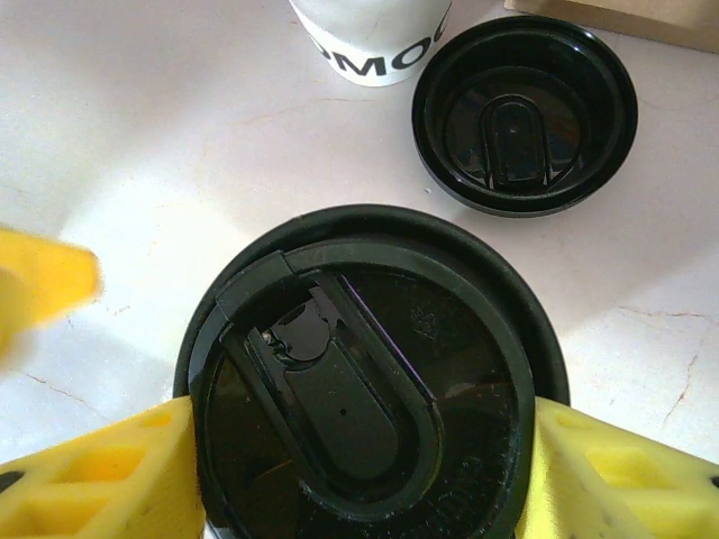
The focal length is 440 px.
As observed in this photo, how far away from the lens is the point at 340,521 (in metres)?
0.08

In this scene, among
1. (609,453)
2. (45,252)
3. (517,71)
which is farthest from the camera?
(517,71)

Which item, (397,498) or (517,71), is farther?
(517,71)

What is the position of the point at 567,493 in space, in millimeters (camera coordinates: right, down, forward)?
(35, 37, 72)

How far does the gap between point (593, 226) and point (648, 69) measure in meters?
0.07

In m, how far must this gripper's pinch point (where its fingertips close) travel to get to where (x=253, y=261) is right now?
0.04

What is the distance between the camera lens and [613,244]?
19.3 centimetres

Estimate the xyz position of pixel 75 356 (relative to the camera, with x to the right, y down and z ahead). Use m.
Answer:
(-0.146, 0.045, 0.227)

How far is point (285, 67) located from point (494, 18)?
10.3cm

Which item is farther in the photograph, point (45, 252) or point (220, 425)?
point (45, 252)

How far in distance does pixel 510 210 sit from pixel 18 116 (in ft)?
0.87

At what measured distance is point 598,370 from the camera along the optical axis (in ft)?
0.62

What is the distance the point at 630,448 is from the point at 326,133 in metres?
0.18

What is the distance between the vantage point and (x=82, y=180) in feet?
0.77

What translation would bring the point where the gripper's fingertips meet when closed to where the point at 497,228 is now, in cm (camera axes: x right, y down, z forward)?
(6.2, -5.2, 10.7)

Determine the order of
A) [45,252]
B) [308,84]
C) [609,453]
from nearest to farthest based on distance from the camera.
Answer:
1. [609,453]
2. [45,252]
3. [308,84]

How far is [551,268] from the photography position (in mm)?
196

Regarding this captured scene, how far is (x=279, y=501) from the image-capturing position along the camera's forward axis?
0.08 metres

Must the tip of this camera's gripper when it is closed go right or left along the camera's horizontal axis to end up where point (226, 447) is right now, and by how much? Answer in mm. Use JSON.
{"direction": "left", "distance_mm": 27}

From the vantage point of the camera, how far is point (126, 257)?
0.743 ft

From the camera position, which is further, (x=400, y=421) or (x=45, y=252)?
(x=45, y=252)

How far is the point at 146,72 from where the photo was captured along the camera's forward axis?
0.23m

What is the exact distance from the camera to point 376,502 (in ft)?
0.27

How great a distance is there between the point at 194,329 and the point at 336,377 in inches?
1.21

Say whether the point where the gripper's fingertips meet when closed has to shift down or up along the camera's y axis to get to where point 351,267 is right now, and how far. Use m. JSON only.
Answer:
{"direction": "up", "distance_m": 0.034}

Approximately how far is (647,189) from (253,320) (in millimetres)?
188

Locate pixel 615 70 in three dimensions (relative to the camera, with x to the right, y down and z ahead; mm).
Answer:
(105, -81, 177)
